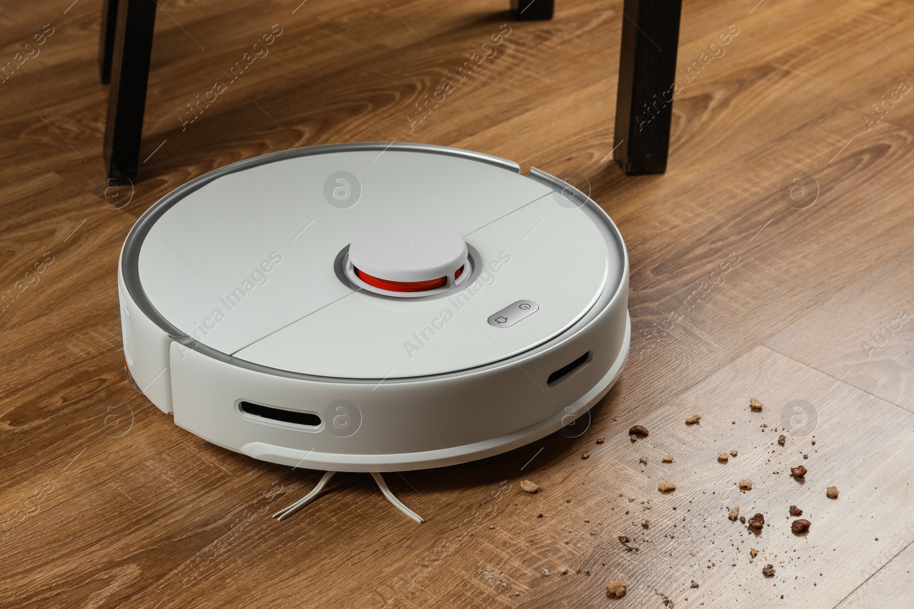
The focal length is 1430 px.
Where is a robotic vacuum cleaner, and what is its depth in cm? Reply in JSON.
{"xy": [374, 307], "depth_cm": 97.3}
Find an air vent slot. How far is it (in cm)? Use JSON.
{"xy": [281, 415], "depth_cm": 94.0}
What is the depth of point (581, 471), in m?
0.967
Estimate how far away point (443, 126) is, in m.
1.402
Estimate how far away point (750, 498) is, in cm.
94.0
